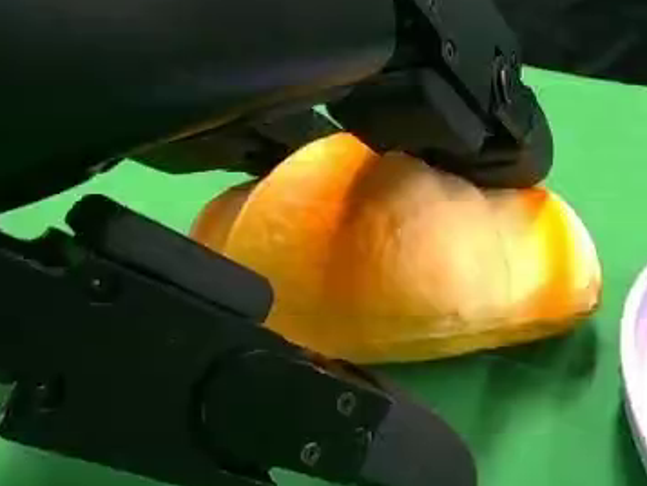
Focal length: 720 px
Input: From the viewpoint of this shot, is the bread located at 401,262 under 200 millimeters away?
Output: Yes
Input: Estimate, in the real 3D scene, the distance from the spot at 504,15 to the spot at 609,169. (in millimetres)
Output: 529 millimeters
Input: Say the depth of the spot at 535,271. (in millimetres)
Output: 163 millimeters
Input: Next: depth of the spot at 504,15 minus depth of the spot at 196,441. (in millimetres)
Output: 687 millimeters
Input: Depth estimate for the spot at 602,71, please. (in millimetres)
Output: 757 millimeters
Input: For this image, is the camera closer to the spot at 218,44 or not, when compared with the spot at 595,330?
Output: Yes
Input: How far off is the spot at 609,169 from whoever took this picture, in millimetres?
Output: 306 millimeters
